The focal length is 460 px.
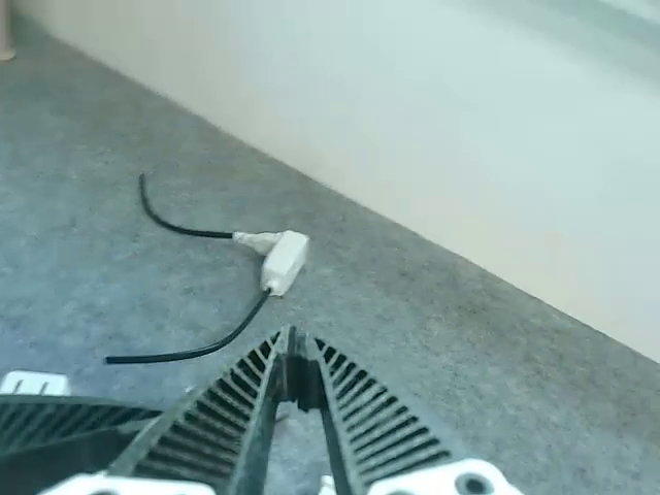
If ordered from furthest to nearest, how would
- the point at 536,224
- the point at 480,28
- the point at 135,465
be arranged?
the point at 536,224
the point at 480,28
the point at 135,465

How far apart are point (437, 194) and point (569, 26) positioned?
184mm

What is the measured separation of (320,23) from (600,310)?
0.388 meters

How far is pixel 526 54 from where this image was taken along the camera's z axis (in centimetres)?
37.5

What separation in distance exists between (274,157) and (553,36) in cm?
31.9

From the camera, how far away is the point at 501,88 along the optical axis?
397 mm

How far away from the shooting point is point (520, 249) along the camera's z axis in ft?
1.515

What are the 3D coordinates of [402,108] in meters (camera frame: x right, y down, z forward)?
(0.059, -0.134, 0.450)

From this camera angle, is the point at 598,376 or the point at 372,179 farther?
the point at 372,179

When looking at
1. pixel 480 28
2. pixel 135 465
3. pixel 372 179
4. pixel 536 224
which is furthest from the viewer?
pixel 372 179

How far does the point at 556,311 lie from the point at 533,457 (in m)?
0.169

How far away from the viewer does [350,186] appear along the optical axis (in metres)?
0.527

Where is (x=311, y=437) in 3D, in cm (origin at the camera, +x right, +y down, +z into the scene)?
(-1.9, 12.3, 30.2)

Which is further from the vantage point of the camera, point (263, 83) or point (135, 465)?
point (263, 83)

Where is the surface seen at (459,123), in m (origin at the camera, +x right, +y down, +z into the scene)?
(0.109, -0.115, 0.430)

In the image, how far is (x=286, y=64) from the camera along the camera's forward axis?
49.0 cm

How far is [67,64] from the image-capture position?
520mm

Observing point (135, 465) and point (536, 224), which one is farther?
point (536, 224)

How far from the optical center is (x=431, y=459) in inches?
3.20

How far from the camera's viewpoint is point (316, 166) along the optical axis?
0.537 metres

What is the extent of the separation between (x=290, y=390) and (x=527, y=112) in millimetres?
368

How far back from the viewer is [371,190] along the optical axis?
51.5 centimetres

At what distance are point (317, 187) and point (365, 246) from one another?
0.304ft
